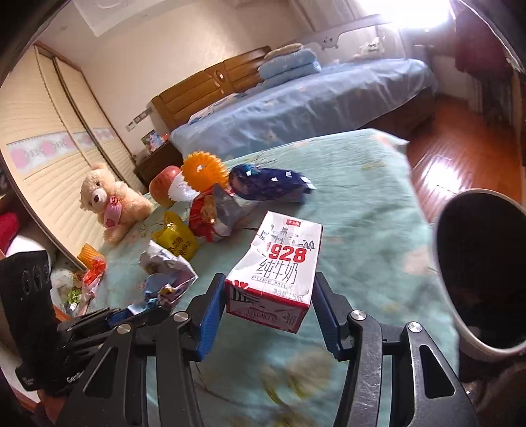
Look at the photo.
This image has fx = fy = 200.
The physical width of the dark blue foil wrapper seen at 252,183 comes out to 4cm.
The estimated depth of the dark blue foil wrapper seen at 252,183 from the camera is 24cm.
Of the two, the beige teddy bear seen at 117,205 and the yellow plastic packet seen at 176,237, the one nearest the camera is the yellow plastic packet.
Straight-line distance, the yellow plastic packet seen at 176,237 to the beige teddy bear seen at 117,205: 32cm.
